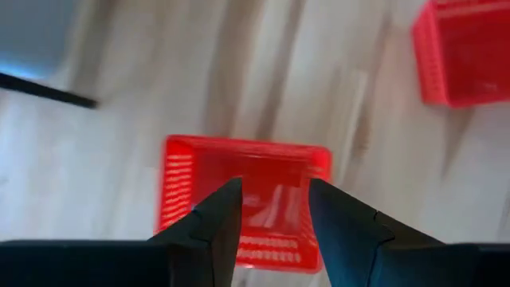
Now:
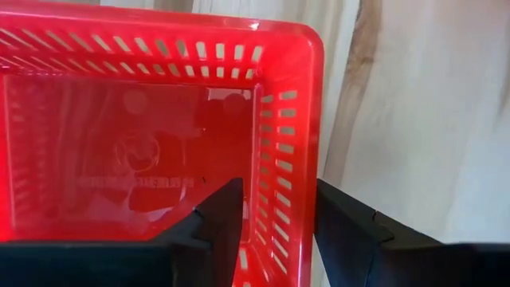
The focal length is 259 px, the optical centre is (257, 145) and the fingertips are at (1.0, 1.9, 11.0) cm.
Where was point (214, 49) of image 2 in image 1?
[283, 151]
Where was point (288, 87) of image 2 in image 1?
[319, 165]
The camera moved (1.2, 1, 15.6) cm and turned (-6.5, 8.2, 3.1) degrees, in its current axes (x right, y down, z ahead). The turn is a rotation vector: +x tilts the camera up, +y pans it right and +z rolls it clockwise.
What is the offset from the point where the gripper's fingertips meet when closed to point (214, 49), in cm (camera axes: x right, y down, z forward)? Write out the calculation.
In image 1: (283, 151)
Lens distortion: small
With the camera's turn undone = (283, 151) rotated by (6.5, -8.2, -3.1) degrees = (245, 121)
Parallax in y = 121 − 49 = 72 px
Pixels from centre = 121 − 145 = -24 px
Depth = (focal length × move down − pixels from centre × move ahead) / parallax = (259 × 1 − (-24) × 15.6) / 72 = (259 − (-374.4)) / 72 = 633.4 / 72 = 8.8 cm
Right of the camera = (x − centre x) × depth / focal length = (214 − 257) × 8.8 / 259 = -1.5 cm
Down from the camera = (y − centre y) × depth / focal length = (49 − 145) × 8.8 / 259 = -3.3 cm
Offset = (right, down, depth) − fingertips = (-1.5, -3.3, 8.8) − (1.0, 1.9, 11.0) = (-2.5, -5.2, -2.2) cm
Between the fingers? no
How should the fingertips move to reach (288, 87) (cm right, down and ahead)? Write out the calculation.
In image 1: (319, 165)
Lens distortion: small
With the camera's turn undone = (319, 165) rotated by (6.5, -8.2, -3.1) degrees = (281, 133)
Parallax in y = 133 − 87 = 46 px
Pixels from centre = 133 − 145 = -12 px
Depth = (focal length × move down − pixels from centre × move ahead) / parallax = (259 × 1 − (-12) × 15.6) / 46 = (259 − (-187.2)) / 46 = 446.2 / 46 = 9.7 cm
Right of the camera = (x − centre x) × depth / focal length = (288 − 257) × 9.7 / 259 = 1.2 cm
Down from the camera = (y − centre y) × depth / focal length = (87 − 145) × 9.7 / 259 = -2.2 cm
Offset = (right, down, depth) − fingertips = (1.2, -2.2, 9.7) − (1.0, 1.9, 11.0) = (0.2, -4.1, -1.3) cm
Between the fingers? no
